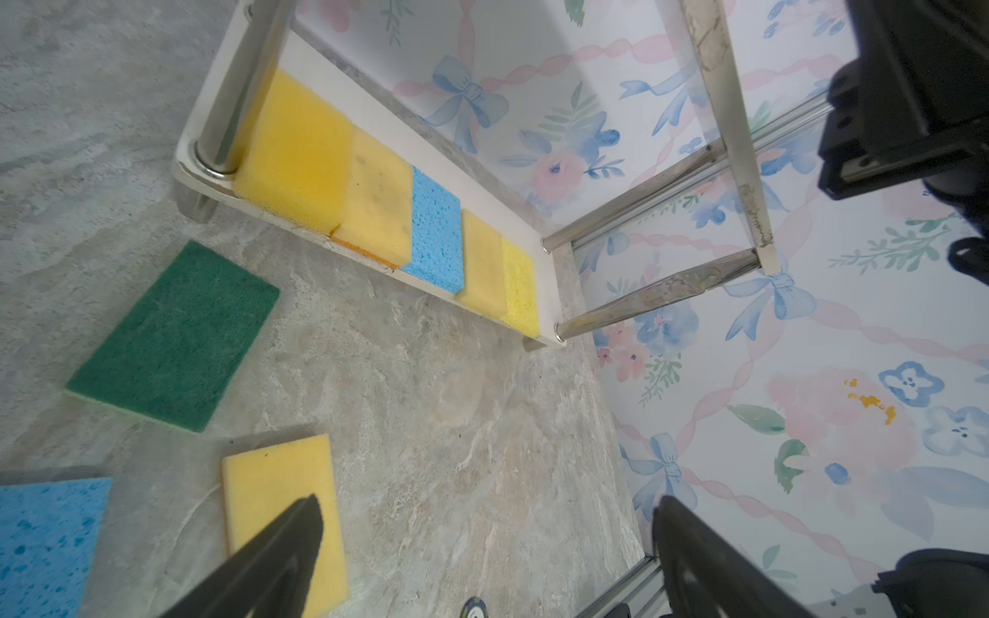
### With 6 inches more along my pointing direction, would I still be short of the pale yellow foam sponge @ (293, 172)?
yes

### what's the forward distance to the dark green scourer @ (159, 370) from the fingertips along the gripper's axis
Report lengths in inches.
about 5.0 inches

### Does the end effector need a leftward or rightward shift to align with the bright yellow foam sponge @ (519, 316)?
right

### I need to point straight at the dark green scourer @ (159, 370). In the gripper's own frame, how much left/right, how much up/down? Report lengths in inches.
left: 8.2 inches / down: 1.6 inches

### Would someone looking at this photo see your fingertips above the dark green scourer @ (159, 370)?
no

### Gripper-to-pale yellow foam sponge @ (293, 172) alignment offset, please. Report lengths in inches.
left: 5.5 inches / up: 2.5 inches

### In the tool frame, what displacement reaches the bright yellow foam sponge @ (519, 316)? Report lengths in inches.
right: 1.9 inches / down: 4.5 inches / forward: 13.6 inches

